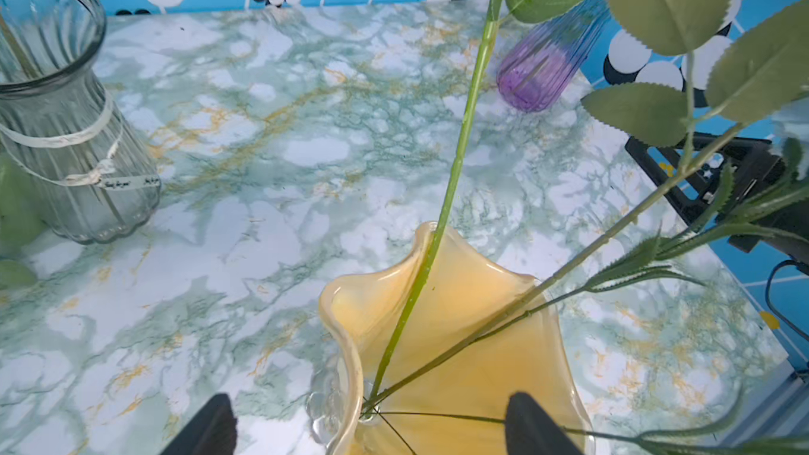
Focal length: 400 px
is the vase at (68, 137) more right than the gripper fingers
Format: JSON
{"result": false}
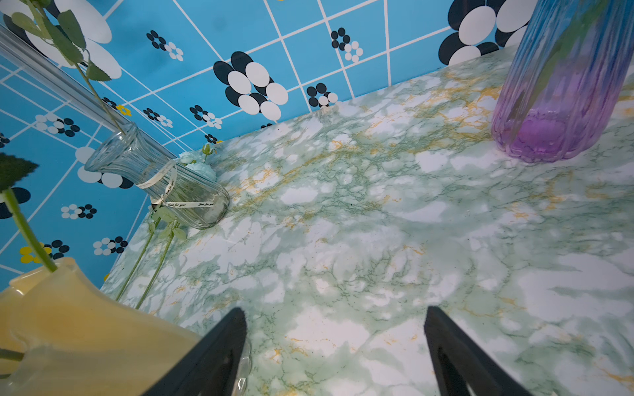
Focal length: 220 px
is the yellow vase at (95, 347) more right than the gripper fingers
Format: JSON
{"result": false}
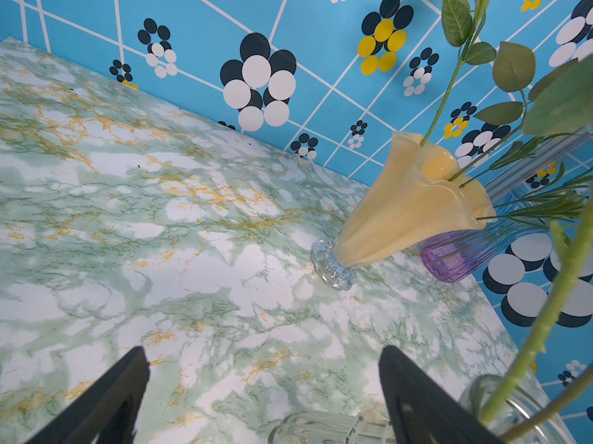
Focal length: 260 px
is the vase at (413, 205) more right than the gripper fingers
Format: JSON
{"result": true}
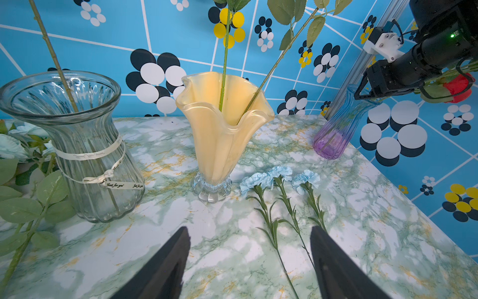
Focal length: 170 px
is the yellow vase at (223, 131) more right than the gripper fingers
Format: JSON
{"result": false}
